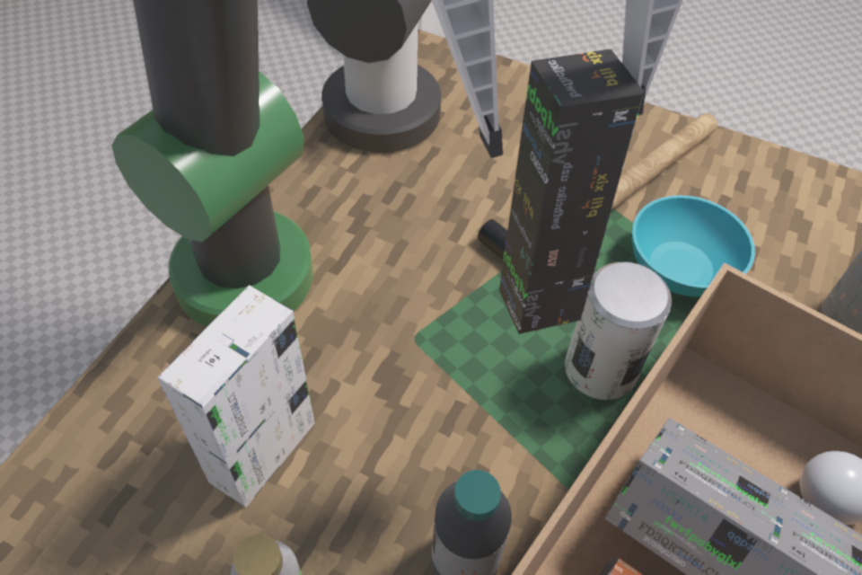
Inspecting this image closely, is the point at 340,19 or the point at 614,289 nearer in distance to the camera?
the point at 614,289

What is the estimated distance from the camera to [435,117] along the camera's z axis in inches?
35.02

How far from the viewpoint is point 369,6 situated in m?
0.742

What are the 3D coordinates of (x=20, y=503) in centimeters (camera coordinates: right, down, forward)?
(-33.1, 17.4, 62.7)

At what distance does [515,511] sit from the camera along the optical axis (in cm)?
63.5

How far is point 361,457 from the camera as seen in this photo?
2.163 ft

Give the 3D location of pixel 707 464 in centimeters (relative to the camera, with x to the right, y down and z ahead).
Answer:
(20.8, 13.3, 58.7)

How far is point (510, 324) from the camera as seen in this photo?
74.6 centimetres

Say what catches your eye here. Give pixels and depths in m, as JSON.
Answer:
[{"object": "bottle", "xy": [470, 526], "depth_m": 0.512}, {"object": "can", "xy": [617, 330], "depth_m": 0.610}]

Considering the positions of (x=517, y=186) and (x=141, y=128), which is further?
(x=141, y=128)

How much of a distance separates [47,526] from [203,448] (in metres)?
0.161

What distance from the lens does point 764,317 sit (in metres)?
0.647

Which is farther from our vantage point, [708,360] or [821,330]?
[708,360]

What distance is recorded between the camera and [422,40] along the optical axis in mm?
1011

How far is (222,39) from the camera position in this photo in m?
0.494

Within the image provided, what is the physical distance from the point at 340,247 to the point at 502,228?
0.166m

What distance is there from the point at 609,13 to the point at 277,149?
1.717 meters

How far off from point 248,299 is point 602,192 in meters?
0.261
